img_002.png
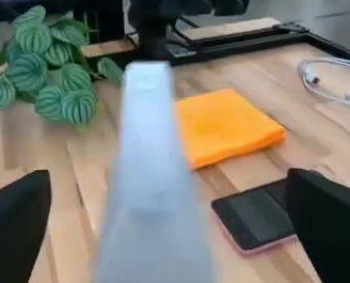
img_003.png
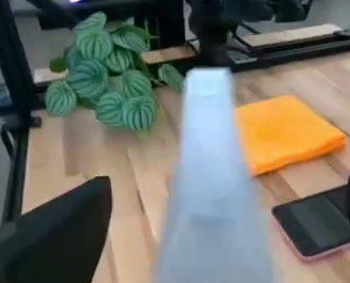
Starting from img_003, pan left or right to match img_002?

Right

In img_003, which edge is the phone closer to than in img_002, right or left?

Right

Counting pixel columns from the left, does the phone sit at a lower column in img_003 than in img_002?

No

